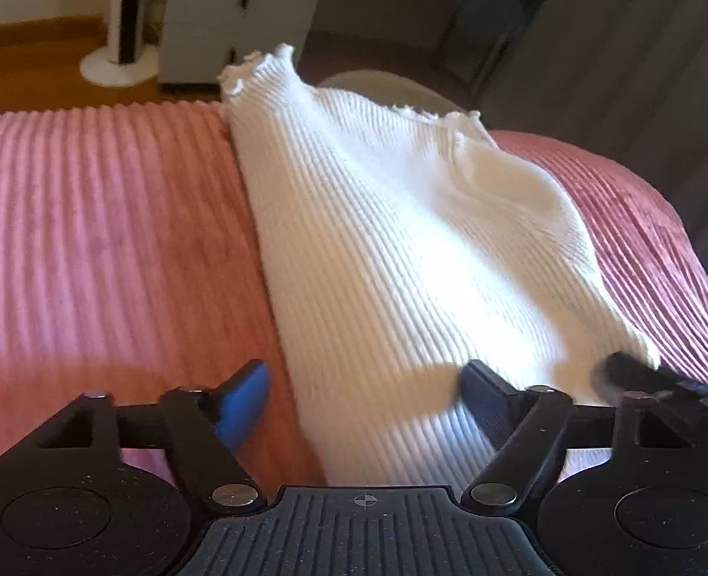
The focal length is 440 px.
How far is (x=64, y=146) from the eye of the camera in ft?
0.67

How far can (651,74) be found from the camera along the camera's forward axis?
849 millimetres

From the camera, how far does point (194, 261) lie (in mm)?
195

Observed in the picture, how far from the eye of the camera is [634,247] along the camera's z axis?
0.33 m

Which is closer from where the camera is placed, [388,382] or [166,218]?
[388,382]

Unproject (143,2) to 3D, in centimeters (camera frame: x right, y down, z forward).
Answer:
(-59.8, -78.3, 93.0)

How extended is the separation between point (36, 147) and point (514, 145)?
1.243 feet

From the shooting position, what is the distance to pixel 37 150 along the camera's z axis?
0.20m

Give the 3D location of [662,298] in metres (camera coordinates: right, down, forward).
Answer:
(0.256, 0.012, 0.301)

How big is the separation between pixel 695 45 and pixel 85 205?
122.3 cm

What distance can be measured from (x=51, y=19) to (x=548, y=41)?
1.66 metres

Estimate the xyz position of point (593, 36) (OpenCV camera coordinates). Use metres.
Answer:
(0.696, -0.721, 0.983)

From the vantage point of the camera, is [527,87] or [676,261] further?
[527,87]

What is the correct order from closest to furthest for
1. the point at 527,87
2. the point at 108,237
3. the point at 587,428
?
the point at 587,428 → the point at 108,237 → the point at 527,87

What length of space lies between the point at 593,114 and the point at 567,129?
109 millimetres

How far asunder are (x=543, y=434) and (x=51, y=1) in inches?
65.92

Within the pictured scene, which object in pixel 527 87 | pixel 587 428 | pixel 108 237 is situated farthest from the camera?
pixel 527 87

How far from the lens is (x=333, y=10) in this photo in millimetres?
1360

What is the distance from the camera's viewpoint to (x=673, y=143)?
2.756 ft

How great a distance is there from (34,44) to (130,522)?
1658 mm

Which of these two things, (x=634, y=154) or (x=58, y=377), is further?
(x=634, y=154)

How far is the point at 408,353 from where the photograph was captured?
137 mm

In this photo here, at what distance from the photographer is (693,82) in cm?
74.2
